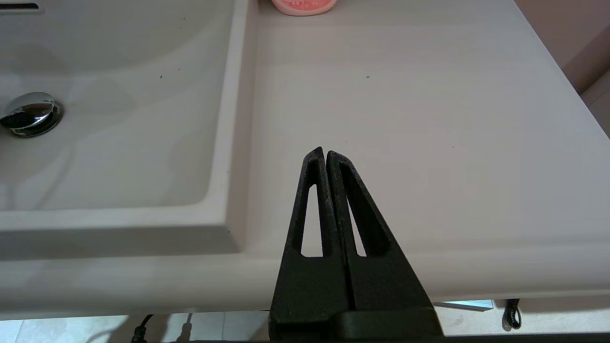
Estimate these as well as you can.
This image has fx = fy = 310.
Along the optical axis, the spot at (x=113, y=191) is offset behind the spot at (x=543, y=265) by 8.6 centimetres.
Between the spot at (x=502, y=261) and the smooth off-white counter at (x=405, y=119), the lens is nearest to the spot at (x=502, y=261).
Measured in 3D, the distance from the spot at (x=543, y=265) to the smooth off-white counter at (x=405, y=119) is 17.2 centimetres.
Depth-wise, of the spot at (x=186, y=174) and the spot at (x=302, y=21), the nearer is the spot at (x=186, y=174).
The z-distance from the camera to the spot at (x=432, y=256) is 23.8 centimetres.
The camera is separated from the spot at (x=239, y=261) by 23.7 centimetres.
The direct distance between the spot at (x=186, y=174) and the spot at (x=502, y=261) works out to 29.1 centimetres.
